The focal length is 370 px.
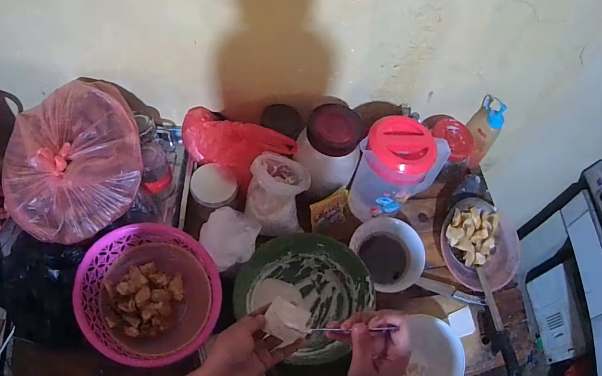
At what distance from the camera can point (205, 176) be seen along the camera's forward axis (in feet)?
2.23

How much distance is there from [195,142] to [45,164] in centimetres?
30.5

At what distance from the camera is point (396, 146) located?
0.62m

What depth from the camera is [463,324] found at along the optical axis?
691 mm

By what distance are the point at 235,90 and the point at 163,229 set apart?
31.8 cm

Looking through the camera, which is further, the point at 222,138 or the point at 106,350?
the point at 222,138

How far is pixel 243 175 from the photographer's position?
0.69 m

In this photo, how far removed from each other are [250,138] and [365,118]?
30.6cm

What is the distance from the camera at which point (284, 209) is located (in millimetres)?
707

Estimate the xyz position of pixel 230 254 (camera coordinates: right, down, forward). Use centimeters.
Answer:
(-11.9, 11.7, 62.5)

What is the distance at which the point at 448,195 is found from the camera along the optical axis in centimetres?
84.3

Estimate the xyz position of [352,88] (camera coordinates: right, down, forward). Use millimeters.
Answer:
(110, -208, 756)

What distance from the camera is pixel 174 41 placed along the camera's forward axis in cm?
61.1

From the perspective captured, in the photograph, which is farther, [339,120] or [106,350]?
[339,120]

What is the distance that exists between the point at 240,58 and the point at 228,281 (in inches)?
16.05

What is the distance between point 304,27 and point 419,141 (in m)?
0.29

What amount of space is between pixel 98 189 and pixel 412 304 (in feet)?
2.11

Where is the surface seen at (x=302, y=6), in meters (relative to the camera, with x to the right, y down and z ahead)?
(0.007, -0.303, 0.569)

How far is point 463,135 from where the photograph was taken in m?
0.79

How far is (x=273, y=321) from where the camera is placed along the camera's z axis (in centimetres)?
46.4
